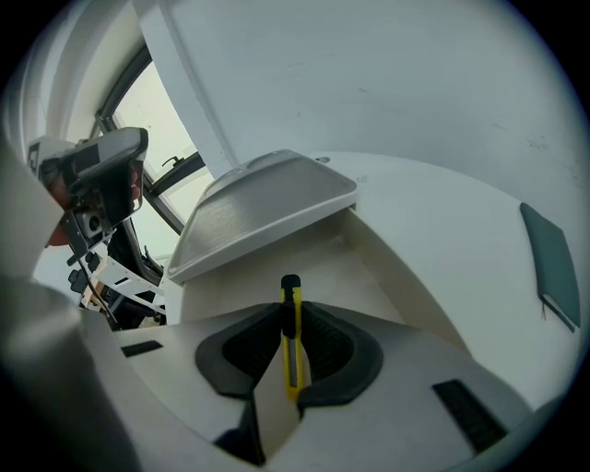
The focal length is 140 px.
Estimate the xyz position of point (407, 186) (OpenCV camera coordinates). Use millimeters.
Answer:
(205, -85, 208)

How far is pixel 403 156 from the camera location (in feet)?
1.517

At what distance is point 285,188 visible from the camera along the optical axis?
0.151m

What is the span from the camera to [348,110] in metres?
0.376

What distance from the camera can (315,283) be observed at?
0.147 metres

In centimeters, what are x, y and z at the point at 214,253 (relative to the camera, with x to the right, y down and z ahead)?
(-6.7, 1.7, 10.4)

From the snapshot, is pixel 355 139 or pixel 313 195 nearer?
pixel 313 195

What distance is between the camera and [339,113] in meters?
0.389

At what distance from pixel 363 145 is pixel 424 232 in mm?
478

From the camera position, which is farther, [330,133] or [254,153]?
[254,153]

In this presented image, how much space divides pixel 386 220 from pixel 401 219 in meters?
0.021

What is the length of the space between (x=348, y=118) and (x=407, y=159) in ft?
0.897

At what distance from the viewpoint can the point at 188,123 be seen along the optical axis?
0.358m

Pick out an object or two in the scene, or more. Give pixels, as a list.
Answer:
- open box [369, 268]
- knife [292, 342]

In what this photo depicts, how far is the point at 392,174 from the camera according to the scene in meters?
0.246

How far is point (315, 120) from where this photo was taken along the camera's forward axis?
0.412m

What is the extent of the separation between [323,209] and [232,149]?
558mm

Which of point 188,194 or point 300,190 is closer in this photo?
point 300,190
